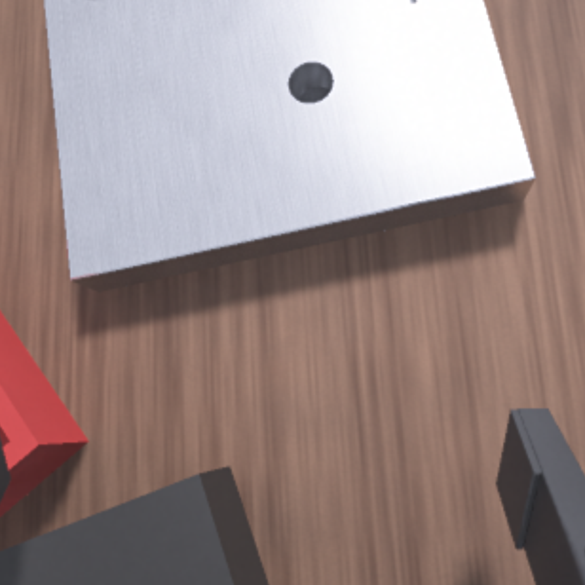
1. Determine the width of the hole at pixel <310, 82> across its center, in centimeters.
1.3
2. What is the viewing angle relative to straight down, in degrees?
14
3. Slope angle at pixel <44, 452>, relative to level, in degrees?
90
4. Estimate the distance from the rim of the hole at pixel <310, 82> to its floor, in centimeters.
1.6
